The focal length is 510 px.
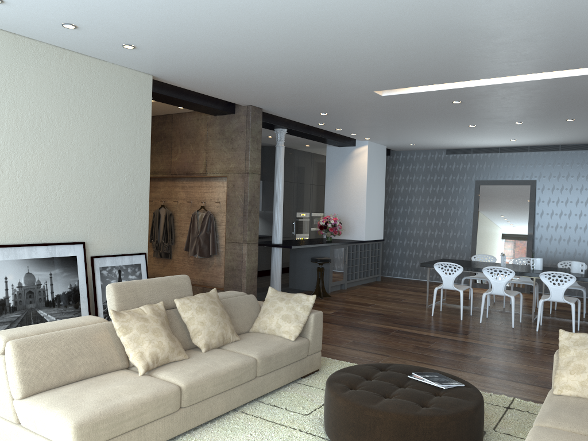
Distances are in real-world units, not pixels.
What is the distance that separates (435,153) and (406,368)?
8.48 meters

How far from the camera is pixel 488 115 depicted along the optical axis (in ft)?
24.4

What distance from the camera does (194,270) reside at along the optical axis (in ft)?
26.2

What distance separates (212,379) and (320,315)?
1472mm

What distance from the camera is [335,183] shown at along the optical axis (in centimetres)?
1090

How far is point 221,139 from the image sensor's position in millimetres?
7553

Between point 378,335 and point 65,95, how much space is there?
14.5 feet

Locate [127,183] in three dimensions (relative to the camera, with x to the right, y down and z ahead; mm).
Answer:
(-1811, -402, 5529)

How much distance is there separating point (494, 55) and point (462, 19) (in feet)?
3.27

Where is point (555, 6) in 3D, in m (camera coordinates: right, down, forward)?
(1.81, -1.49, 3.53)

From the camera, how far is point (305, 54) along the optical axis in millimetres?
4820

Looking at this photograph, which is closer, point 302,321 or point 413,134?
point 302,321

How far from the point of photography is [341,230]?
33.1ft

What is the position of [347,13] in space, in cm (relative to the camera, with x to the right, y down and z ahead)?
(39, -154, 378)

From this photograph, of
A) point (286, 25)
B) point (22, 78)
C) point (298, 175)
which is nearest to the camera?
point (286, 25)

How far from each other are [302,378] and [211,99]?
4097 mm

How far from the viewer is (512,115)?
7.39 metres

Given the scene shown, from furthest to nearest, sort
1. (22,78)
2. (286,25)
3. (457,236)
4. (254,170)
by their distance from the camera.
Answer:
(457,236) > (254,170) > (22,78) > (286,25)

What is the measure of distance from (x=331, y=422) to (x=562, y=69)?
4069mm

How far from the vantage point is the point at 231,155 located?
293 inches

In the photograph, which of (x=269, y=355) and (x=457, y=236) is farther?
(x=457, y=236)

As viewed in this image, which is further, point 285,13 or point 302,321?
point 302,321

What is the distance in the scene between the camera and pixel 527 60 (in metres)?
4.77
